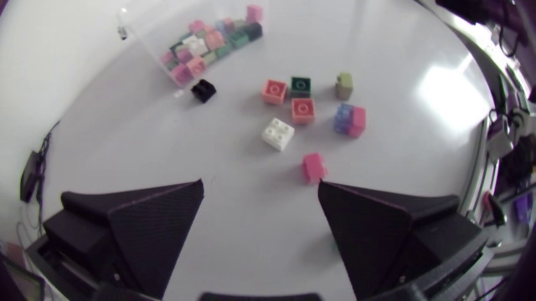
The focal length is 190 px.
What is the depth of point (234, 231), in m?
0.221
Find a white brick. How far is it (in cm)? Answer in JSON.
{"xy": [278, 132], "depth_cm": 25.2}
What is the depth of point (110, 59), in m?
0.461
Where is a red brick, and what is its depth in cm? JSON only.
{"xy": [314, 165], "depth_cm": 21.5}
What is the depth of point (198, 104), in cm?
31.6
